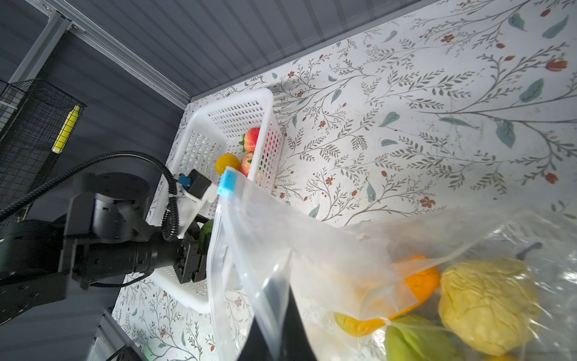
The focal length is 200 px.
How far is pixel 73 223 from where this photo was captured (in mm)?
210

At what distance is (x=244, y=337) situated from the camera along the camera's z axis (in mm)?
333

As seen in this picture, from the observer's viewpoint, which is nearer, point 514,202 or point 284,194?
point 514,202

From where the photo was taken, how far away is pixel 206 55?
0.625 metres

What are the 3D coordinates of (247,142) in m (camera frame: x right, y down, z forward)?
(-0.064, -0.065, 0.430)

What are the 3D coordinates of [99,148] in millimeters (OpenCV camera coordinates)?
(-554, -78, 628)

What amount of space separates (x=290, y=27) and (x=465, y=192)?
47.4 centimetres

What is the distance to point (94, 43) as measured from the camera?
615 millimetres

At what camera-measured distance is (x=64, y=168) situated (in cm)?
56.9

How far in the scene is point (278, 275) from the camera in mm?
88

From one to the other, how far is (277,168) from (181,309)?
0.359 meters

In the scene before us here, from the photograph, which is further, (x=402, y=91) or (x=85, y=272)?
(x=402, y=91)

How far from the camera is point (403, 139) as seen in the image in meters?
0.303

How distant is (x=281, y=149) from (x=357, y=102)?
169 millimetres

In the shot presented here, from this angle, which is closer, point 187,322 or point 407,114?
point 407,114

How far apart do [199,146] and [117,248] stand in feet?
0.989

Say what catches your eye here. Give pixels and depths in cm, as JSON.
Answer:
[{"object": "orange gourd", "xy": [418, 281], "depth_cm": 20.8}, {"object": "green pear", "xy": [415, 344], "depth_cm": 18.5}, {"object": "pale yellow fruit", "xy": [487, 303], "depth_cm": 16.1}]

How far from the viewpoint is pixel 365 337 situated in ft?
0.751
